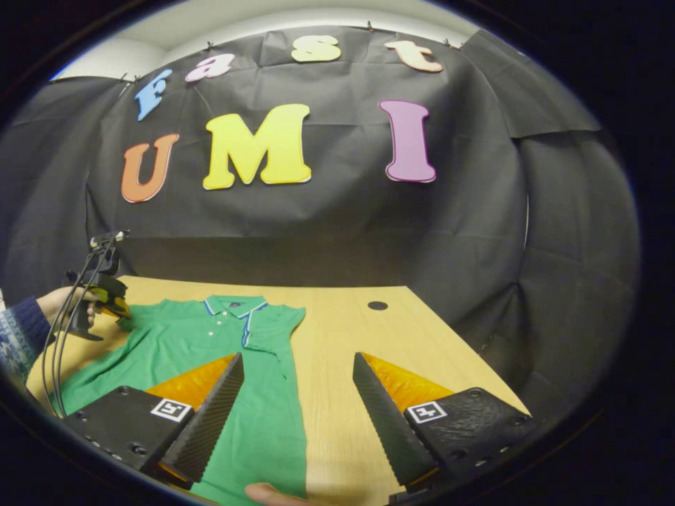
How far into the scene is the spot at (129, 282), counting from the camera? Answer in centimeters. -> approx. 58.1 cm
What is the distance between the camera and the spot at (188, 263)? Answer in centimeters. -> approx. 64.1 cm
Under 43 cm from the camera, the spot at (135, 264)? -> no
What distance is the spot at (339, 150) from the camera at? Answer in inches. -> approx. 23.3 in
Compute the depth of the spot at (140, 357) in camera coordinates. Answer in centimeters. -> approx. 25.1 cm
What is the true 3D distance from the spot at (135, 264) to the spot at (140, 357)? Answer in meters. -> approx. 0.610 m
